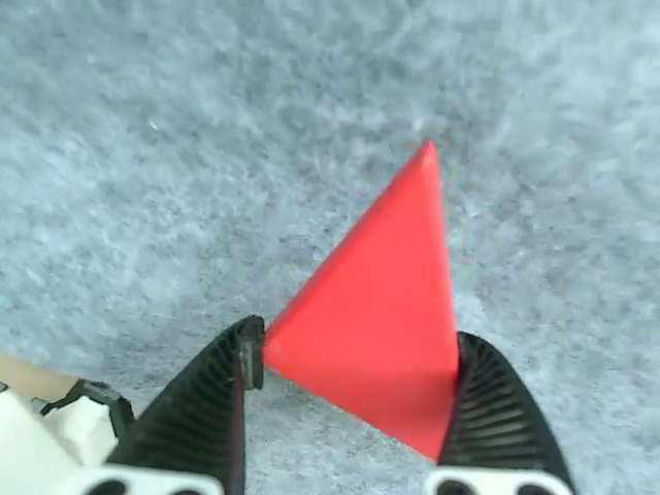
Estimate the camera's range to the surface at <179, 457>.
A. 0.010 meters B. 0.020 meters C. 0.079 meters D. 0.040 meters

C

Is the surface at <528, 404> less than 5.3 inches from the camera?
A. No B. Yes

B

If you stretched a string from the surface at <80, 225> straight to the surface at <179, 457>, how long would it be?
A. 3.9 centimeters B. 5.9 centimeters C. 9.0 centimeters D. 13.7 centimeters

C

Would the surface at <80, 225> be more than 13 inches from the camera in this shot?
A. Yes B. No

B

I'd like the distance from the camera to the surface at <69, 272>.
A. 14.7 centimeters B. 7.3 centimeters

A

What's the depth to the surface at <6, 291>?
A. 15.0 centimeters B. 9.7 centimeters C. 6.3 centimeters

A

